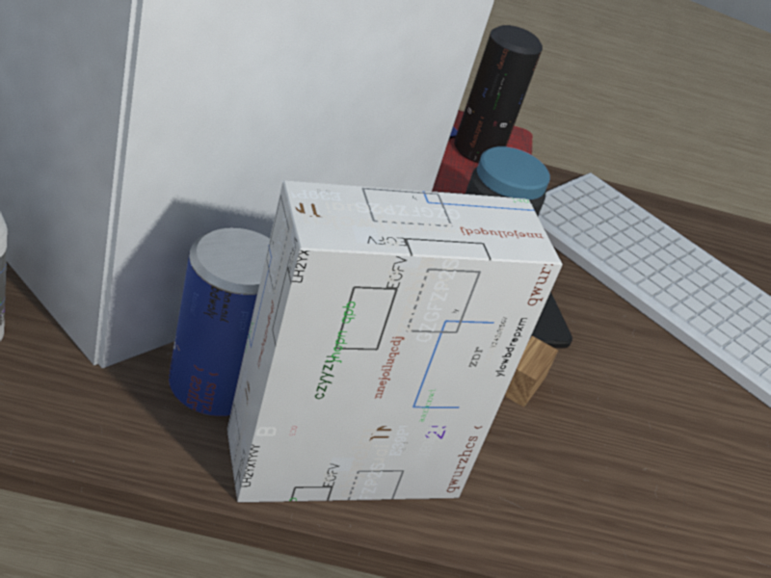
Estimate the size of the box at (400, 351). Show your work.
Physical span ≈ 16.9 cm
Edge pixels: (248, 340), (519, 360)
Span in pixels = √((519 − 248)² + (360 − 340)²) = 272 px
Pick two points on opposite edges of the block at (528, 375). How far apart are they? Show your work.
Physical span ≈ 5.4 cm
Edge pixels: (516, 402), (544, 343)
Span in pixels = √((544 − 516)² + (402 − 343)²) = 65 px
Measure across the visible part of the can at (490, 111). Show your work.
Physical span ≈ 13.9 cm
Edge pixels: (472, 160), (521, 28)
Span in pixels = √((521 − 472)² + (160 − 28)²) = 141 px
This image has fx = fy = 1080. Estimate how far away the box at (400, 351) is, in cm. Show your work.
Distance from the camera = focal length × physical span / span in pixels = 1080 × 16.9 / 272 = 67.1 cm
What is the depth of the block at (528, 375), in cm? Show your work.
Distance from the camera = focal length × physical span / span in pixels = 1080 × 5.4 / 65 = 89.7 cm
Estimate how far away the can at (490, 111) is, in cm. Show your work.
Distance from the camera = focal length × physical span / span in pixels = 1080 × 13.9 / 141 = 106.5 cm
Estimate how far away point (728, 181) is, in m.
3.080
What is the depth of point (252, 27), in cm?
65.6
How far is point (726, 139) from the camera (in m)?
3.288
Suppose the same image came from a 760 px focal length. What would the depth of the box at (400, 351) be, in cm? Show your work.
Distance from the camera = focal length × physical span / span in pixels = 760 × 16.9 / 272 = 47.2 cm
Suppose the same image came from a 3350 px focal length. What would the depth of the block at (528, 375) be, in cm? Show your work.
Distance from the camera = focal length × physical span / span in pixels = 3350 × 5.4 / 65 = 278.3 cm
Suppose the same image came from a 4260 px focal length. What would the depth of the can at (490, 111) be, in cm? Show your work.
Distance from the camera = focal length × physical span / span in pixels = 4260 × 13.9 / 141 = 420.0 cm
